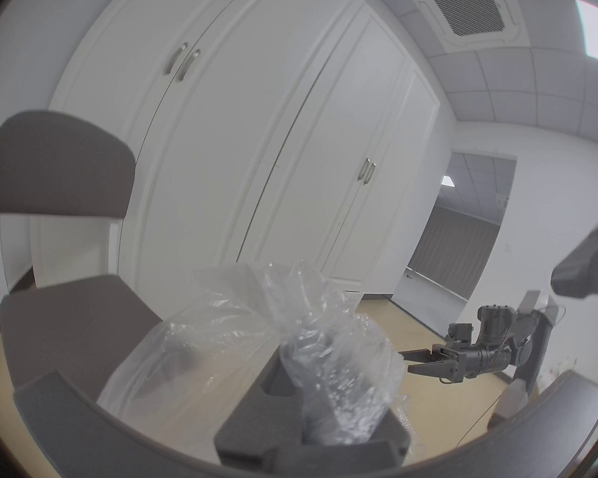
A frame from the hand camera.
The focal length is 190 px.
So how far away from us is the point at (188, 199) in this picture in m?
0.516
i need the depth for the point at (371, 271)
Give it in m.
1.052
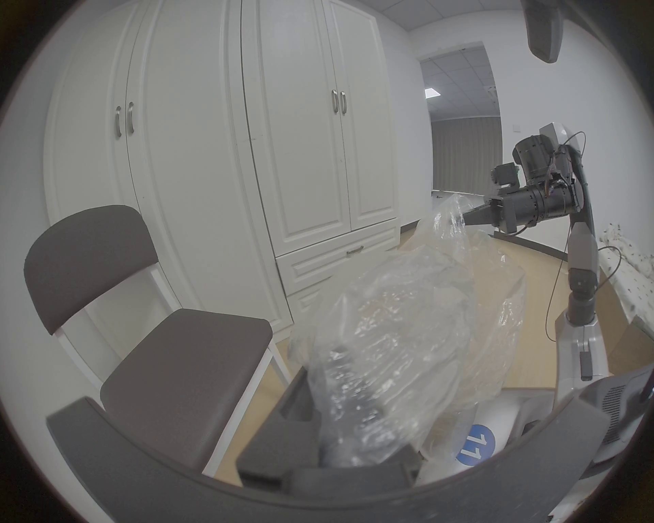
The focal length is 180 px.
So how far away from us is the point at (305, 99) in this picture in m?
0.528
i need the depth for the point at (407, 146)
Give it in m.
1.708
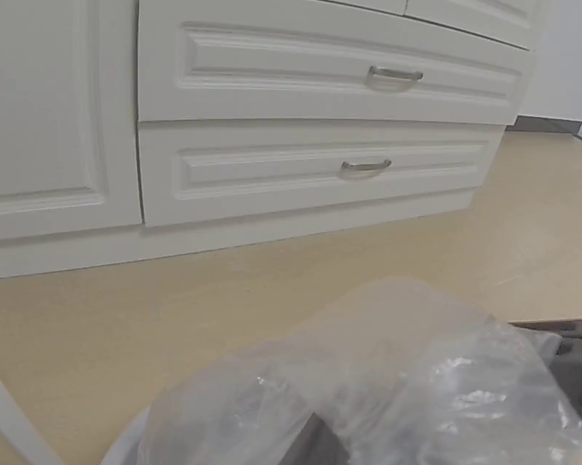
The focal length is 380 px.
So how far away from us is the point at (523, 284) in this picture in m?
0.722
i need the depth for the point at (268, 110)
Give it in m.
0.548
